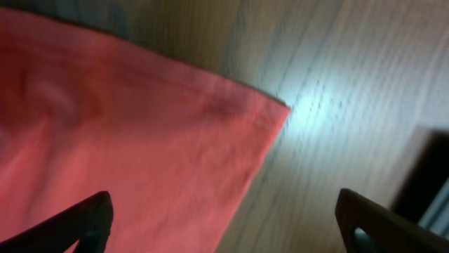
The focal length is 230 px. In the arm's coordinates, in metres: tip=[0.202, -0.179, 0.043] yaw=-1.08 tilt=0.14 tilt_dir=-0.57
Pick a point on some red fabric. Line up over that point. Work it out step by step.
Red fabric: pixel (127, 124)
Where the gripper would land: (212, 147)
Error right in the picture ≈ -0.051 m
Error up in the picture ≈ 0.019 m
Picture right, in the arm's axes = (cos(yaw), sin(yaw)) = (cos(-1.08), sin(-1.08)) = (0.471, -0.882)
Picture up, in the arm's axes = (-sin(yaw), cos(yaw)) = (0.882, 0.471)
Move = error right · picture right + error up · picture up = -0.051 · (0.471, -0.882) + 0.019 · (0.882, 0.471) = (-0.007, 0.054) m
New position = tip + move = (0.202, -0.179) + (-0.007, 0.054) = (0.195, -0.125) m
Length of the move = √((-0.007)² + 0.054²) = 0.054 m
Lined up already (within 0.02 m)? 0.054 ≥ 0.02, so no
